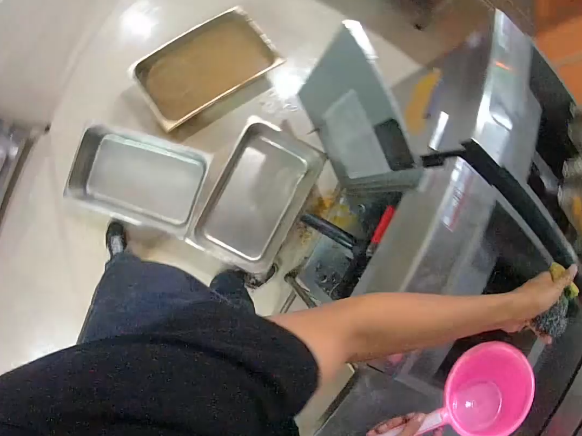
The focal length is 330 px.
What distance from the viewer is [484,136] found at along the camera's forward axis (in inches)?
21.67

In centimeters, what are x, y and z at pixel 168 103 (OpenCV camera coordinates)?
(-44.7, -45.2, 115.8)

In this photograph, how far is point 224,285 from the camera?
3.914 ft

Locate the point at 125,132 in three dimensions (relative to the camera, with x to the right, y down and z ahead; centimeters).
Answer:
(-65.3, -36.7, 120.4)

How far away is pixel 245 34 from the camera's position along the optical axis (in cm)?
114.9

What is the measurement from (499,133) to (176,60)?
111.3 cm

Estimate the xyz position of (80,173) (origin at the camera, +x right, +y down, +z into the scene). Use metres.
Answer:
(-0.818, -0.195, 1.120)

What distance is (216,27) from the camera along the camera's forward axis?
1.128 metres

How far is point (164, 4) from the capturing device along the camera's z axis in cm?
131.7

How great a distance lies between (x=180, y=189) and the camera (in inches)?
48.48

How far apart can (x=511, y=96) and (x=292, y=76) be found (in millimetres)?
1065

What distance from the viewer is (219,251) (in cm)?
121.1

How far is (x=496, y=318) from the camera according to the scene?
0.334 meters

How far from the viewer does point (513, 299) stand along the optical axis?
0.338 metres

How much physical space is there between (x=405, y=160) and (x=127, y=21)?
1.415 metres
